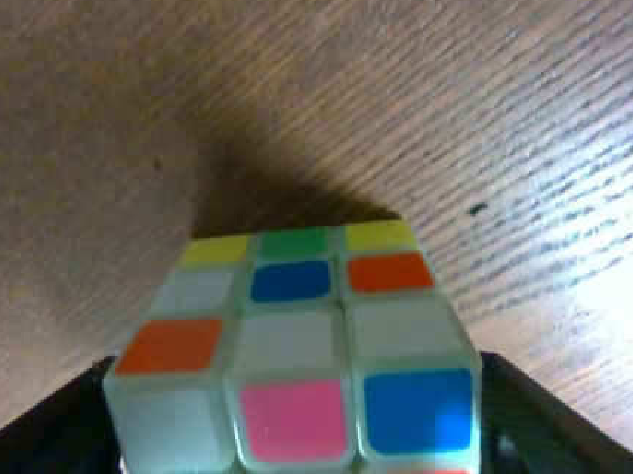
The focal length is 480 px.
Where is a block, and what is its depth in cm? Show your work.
Pixel: (287, 392)
Edge pixels: (229, 398), (349, 386)
Apparent size = √((349 − 229)² + (398 − 386)²) = 121 px
Real size ≈ 1.8 cm
Distance = focal length × real size / apparent size = 480 × 1.8 / 121 = 7.1 cm
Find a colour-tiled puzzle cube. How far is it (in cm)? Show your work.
Pixel: (298, 365)
Edge pixels: (127, 347), (474, 347)
Apparent size = 474 − 127 = 347 px
Real size ≈ 5.5 cm
Distance = focal length × real size / apparent size = 480 × 5.5 / 347 = 7.6 cm
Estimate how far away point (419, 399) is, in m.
0.07
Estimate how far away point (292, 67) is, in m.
0.11
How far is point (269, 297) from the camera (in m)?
0.09
